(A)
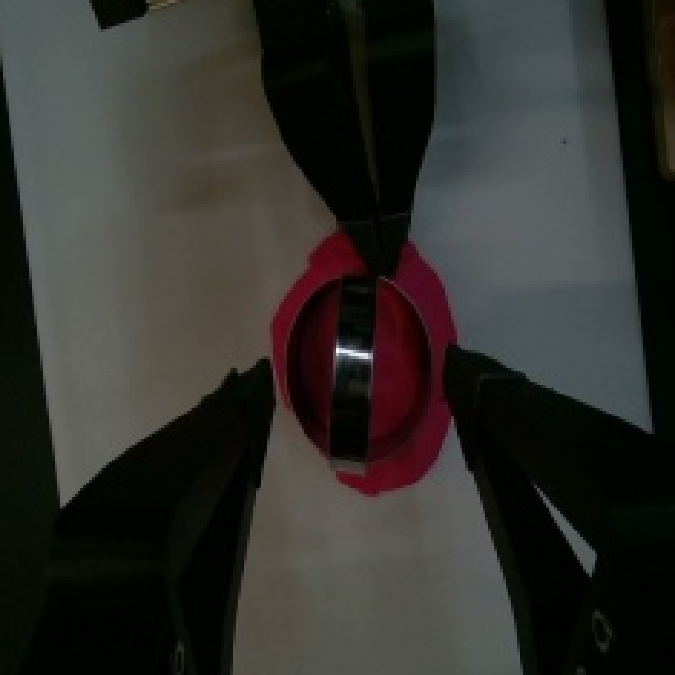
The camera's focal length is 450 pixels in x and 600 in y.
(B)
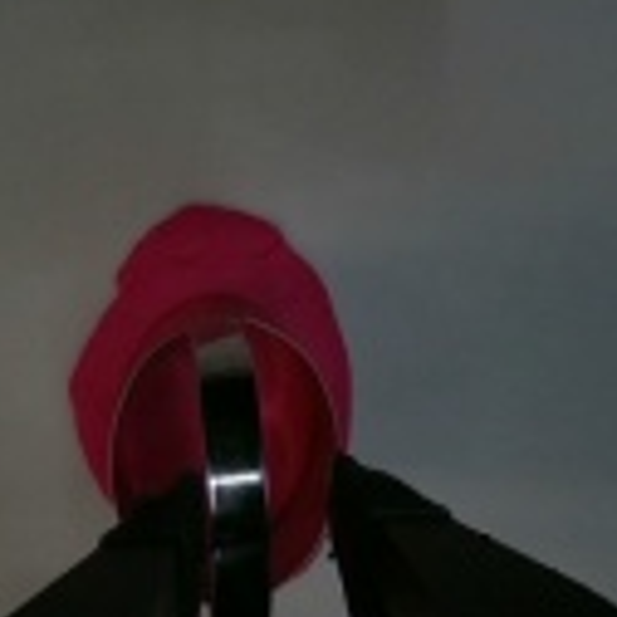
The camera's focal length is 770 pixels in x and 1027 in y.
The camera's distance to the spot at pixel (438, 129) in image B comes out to 0.22 m.
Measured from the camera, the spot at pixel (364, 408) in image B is 0.23 m away.
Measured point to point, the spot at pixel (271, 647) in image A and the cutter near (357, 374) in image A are 0.12 m apart.
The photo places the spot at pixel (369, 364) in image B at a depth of 0.23 m.
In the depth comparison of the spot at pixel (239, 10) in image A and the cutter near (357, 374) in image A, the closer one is the cutter near (357, 374) in image A.
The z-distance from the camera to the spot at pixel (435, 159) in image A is 0.19 m.
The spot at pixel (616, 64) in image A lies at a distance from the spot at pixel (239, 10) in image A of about 0.16 m.
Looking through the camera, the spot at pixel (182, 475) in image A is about 0.08 m away.
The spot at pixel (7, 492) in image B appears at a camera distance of 0.21 m.
